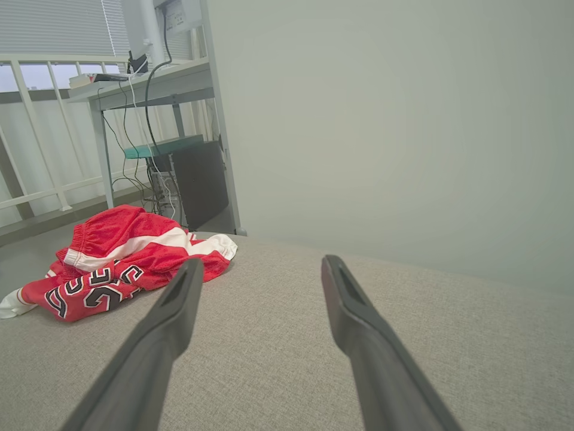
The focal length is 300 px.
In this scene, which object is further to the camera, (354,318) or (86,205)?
(86,205)

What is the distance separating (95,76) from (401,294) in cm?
149.5

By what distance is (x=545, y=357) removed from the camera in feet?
0.846

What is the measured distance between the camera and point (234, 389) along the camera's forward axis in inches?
9.42

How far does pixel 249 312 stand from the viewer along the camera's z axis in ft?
1.100

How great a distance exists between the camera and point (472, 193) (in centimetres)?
61.1

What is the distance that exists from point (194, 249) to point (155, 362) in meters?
0.394

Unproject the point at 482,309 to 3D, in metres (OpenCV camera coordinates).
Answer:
(0.210, 0.102, 0.327)

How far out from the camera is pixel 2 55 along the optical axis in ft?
5.631

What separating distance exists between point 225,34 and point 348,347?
0.878m

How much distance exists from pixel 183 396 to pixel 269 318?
12.0cm

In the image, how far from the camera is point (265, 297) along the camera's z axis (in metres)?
0.363

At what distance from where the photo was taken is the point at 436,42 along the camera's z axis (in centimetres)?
57.1

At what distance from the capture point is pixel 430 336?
288mm

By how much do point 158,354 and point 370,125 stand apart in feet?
2.226

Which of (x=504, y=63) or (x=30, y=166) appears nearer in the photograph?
(x=504, y=63)

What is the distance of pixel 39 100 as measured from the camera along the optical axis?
6.449ft

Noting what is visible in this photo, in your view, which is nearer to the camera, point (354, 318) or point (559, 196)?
point (354, 318)

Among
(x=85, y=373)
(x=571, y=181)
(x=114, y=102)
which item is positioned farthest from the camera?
(x=114, y=102)

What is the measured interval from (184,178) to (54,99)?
1.401 metres

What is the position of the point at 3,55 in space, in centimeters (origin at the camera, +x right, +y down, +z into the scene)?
(-178.7, -102.6, 172.4)

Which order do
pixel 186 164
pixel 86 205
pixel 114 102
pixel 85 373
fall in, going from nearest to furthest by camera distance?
1. pixel 85 373
2. pixel 114 102
3. pixel 186 164
4. pixel 86 205

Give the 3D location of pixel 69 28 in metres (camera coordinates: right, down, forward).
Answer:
(-1.628, -1.412, 2.132)
